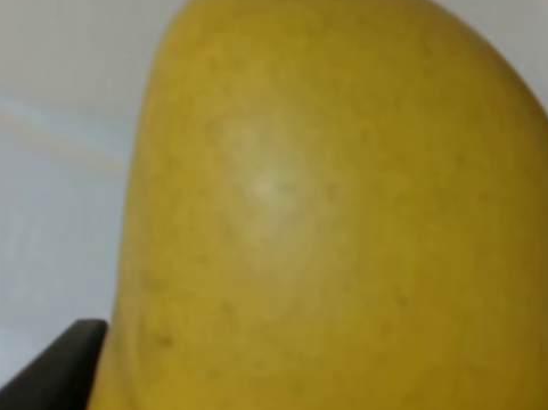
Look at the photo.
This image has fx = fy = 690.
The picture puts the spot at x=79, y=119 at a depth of 27.7 cm.
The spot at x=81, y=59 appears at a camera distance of 27.0 cm.
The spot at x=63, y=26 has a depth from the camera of 26.8 cm.
